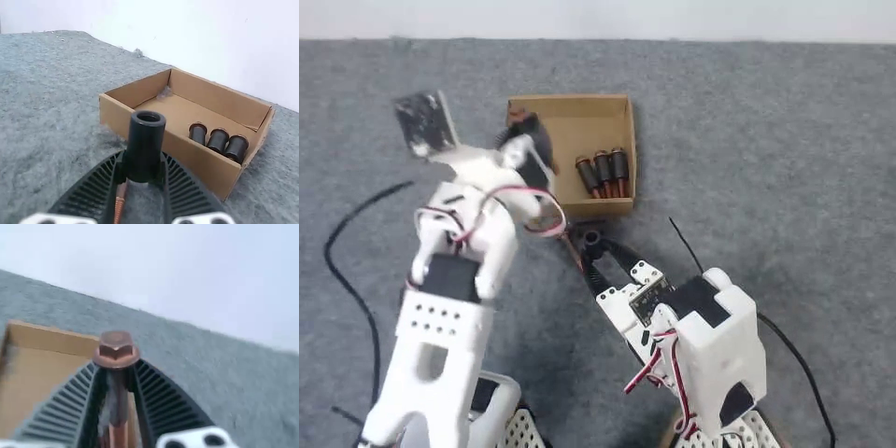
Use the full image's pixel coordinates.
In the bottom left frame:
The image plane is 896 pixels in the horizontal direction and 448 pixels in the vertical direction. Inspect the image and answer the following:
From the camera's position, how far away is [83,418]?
0.085 m

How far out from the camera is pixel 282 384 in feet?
1.869

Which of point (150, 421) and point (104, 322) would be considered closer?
point (150, 421)

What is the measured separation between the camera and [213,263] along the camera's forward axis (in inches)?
17.15

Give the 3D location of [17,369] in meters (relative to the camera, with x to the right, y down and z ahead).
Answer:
(-0.156, 0.039, 0.290)

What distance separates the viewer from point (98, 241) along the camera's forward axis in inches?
14.70

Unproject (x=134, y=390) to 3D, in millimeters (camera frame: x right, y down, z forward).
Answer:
(-6, 23, 108)

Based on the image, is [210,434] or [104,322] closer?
[210,434]

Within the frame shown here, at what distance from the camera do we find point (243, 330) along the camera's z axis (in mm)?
581

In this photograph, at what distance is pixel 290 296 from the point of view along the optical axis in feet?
1.722

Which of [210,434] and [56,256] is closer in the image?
[210,434]

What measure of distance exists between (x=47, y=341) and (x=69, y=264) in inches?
5.80

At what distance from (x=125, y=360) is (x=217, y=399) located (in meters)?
0.358

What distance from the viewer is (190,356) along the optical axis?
47.6cm

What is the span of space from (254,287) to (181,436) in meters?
0.473

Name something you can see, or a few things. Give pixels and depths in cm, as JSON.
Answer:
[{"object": "copper bolt", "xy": [116, 350], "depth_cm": 10.7}]

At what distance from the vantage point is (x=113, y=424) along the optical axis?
0.128 meters

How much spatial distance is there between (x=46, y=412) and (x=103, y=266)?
13.82 inches
